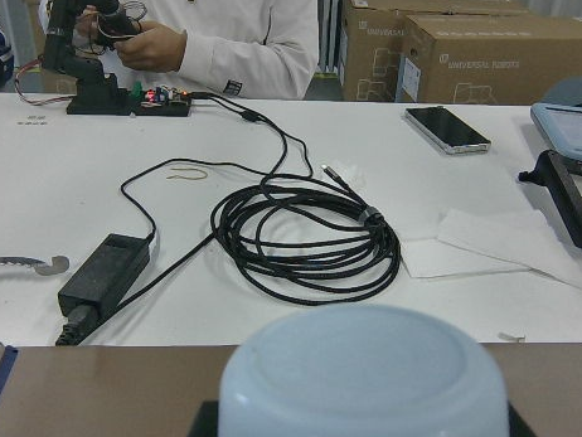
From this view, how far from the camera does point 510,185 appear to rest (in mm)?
819

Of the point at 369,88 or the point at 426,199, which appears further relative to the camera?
the point at 369,88

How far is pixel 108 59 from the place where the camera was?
3.857 feet

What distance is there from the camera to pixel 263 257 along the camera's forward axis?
638 millimetres

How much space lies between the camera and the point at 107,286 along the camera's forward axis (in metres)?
0.568

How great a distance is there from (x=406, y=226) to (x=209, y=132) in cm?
37.1

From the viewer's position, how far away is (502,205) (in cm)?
77.2

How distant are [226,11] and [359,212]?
689 millimetres

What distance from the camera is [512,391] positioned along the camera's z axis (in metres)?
0.414

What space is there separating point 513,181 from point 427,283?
28.5cm

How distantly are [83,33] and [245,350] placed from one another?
3.460ft

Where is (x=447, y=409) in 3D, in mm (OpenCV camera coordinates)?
(28, 35, 106)

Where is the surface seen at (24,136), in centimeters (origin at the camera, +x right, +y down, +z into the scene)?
(-40.2, -12.4, 89.9)

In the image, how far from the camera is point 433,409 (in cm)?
10.5

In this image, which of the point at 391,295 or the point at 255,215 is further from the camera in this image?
the point at 255,215

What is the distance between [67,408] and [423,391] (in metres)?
0.345

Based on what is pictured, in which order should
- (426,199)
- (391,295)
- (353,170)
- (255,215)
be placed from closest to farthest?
(391,295) < (255,215) < (426,199) < (353,170)

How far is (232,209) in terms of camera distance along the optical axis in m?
0.727

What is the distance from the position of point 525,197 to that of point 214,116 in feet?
1.664

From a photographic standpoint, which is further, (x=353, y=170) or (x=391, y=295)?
(x=353, y=170)

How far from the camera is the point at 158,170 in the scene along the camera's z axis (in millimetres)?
823

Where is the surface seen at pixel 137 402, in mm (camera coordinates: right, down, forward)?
(-103, 124, 400)

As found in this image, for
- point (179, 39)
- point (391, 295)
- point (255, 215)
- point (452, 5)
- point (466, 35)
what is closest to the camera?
point (391, 295)
